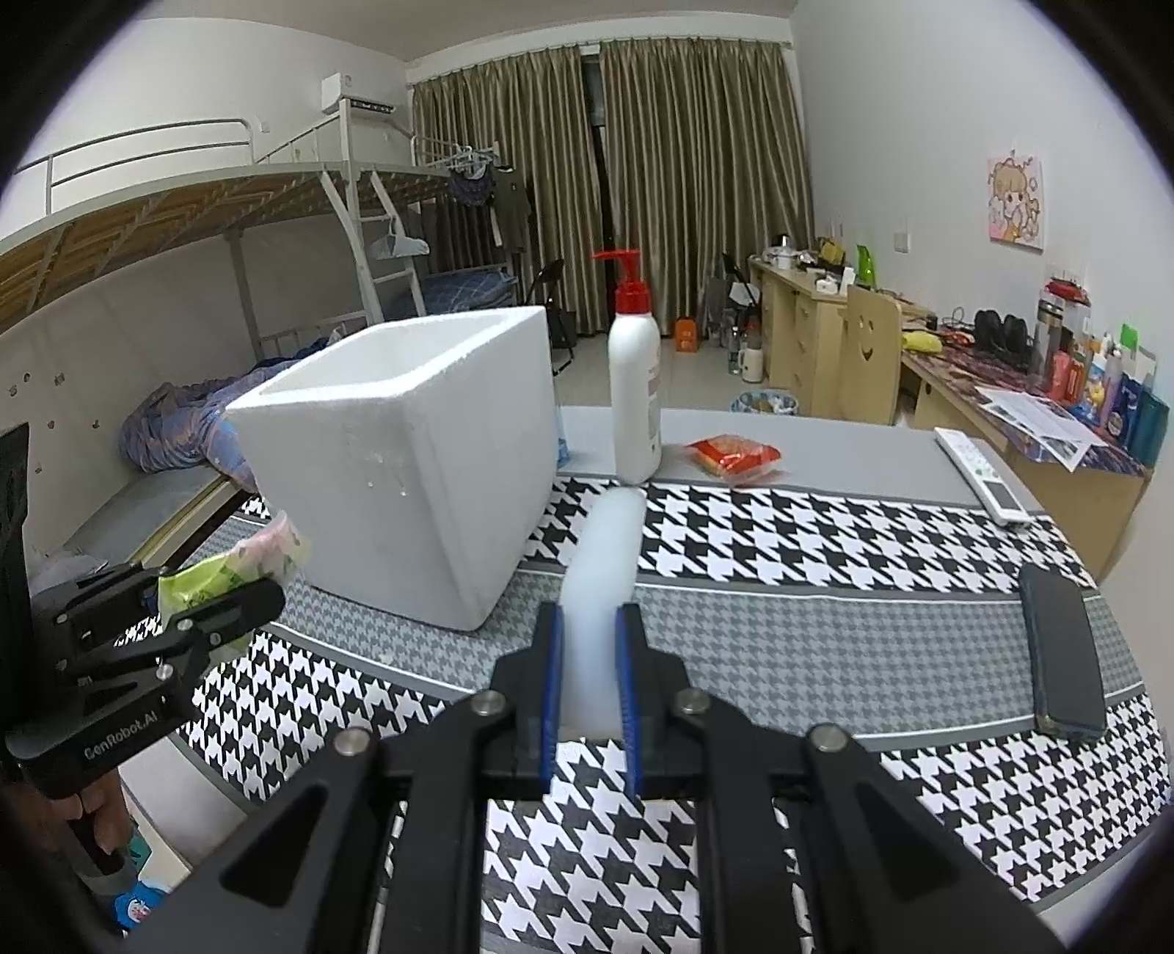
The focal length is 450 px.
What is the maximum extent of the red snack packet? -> 81 mm
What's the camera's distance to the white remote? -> 373 mm
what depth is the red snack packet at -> 384 mm
